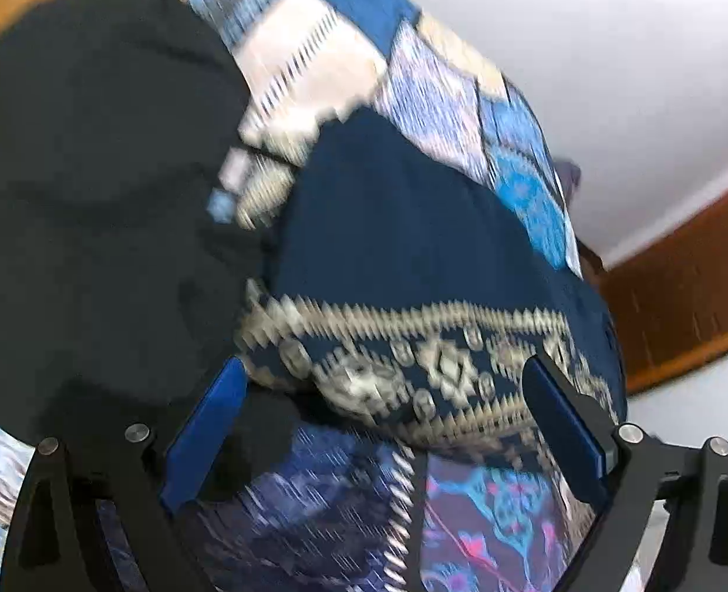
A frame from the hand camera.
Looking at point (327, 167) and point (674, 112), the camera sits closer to point (327, 167).
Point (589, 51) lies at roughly ninety-one centimetres from the camera.
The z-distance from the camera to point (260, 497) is fifteen centimetres.
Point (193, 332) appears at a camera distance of thirteen centimetres.
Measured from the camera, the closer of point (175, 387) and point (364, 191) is point (175, 387).
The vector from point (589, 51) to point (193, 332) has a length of one hundred fifty centimetres.
